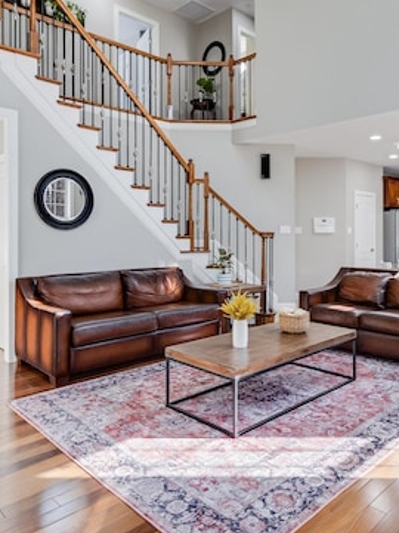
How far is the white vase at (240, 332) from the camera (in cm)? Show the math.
Opposite edges: (240, 319), (240, 348)
True size ≈ 21.5 cm
Apparent size = 348 - 319 = 29 px
Focal length ≈ 450 px
Depth = focal length * true size / apparent size = 450 * 21.5 / 29 = 333.6 cm
